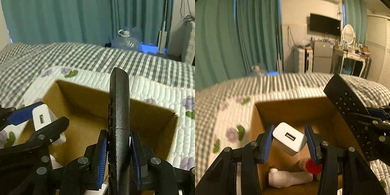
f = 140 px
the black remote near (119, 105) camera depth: 4.2 inches.
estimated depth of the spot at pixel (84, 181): 2.5 inches.
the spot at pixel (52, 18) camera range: 41.6 inches.
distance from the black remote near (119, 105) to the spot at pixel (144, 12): 80.3 inches.
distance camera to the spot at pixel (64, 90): 10.5 inches.
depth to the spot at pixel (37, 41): 40.9 inches.
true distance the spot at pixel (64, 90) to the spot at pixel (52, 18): 44.1 inches.
